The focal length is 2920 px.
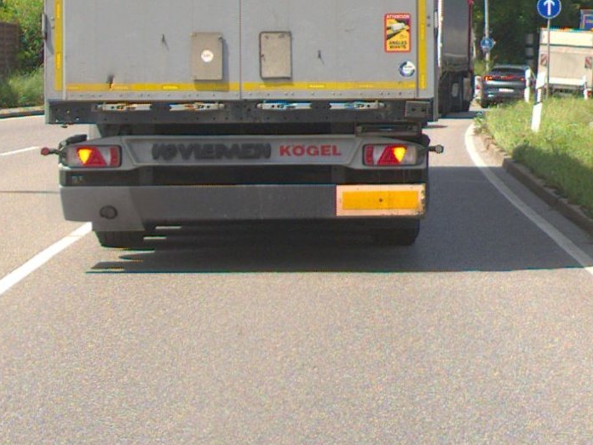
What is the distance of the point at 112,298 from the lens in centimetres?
1730

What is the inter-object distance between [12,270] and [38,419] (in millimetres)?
7448

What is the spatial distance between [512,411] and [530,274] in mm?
6590

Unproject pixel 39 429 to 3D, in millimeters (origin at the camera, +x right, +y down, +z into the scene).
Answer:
(-1011, 808, 11562)

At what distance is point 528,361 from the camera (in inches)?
545

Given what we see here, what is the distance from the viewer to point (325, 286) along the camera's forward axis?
1815cm

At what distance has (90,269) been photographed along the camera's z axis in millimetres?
19397

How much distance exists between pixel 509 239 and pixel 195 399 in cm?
981

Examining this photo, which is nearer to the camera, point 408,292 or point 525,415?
point 525,415

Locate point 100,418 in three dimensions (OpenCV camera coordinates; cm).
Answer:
(-80, 79, 1195)

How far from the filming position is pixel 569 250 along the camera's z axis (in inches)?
831

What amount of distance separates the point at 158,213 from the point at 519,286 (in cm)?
238

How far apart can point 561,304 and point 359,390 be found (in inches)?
161

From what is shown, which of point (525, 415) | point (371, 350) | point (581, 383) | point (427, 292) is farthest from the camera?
point (427, 292)

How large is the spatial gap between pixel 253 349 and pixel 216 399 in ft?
6.61

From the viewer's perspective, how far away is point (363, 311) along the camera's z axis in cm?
1651

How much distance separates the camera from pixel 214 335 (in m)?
15.1

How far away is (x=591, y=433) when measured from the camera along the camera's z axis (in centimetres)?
1159

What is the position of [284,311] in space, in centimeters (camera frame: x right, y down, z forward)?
(-6, 50, 1655)

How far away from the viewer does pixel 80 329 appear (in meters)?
15.6

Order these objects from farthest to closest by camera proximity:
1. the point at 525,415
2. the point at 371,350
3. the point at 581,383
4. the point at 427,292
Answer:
the point at 427,292, the point at 371,350, the point at 581,383, the point at 525,415

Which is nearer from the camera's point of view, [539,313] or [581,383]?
[581,383]

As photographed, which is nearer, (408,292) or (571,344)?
(571,344)
